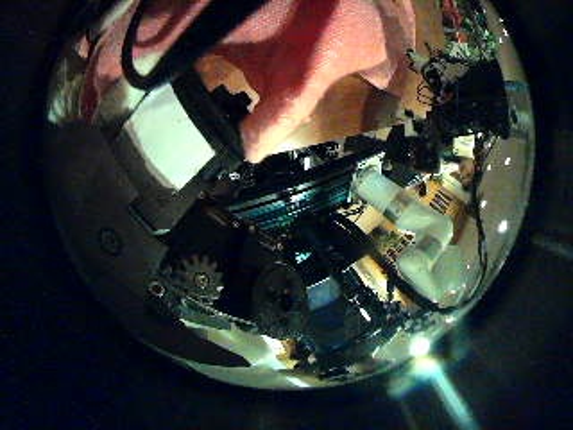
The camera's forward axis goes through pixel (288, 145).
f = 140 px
In camera coordinates, the point at x=298, y=131 has a depth of 7.1 inches.
In this photo, of the point at x=330, y=208 and the point at x=350, y=129, the more distant one is the point at x=330, y=208.
The distance of the point at x=364, y=124 from the point at x=350, y=129 is about 1.4 inches.
Relative to the camera, the point at x=305, y=129 sits at a depth of 7.3 inches.
